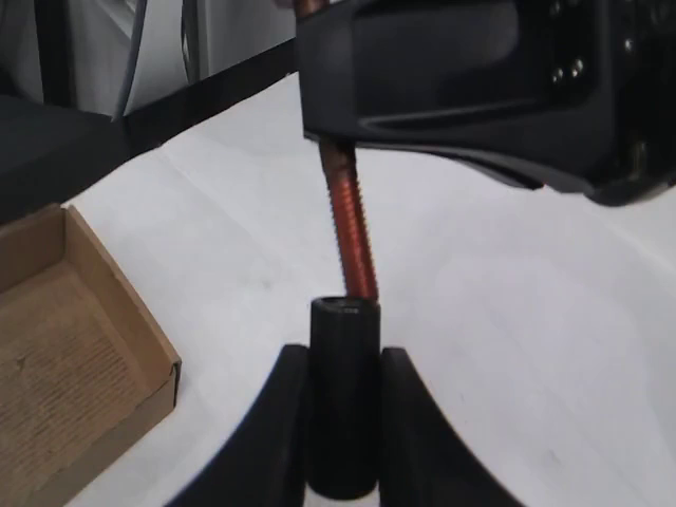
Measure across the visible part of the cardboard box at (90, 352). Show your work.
Real size: about 13.7 cm
Endpoints: (90, 227), (90, 481)
Apparent size = 481 - 227 = 254 px
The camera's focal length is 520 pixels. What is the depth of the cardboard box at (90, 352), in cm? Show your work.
Distance from the camera = focal length * real size / apparent size = 520 * 13.7 / 254 = 28.0 cm
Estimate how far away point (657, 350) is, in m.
0.404
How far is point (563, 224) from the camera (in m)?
0.469
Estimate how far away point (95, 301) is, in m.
0.326
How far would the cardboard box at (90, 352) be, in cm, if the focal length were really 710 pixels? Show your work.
Distance from the camera = focal length * real size / apparent size = 710 * 13.7 / 254 = 38.3 cm
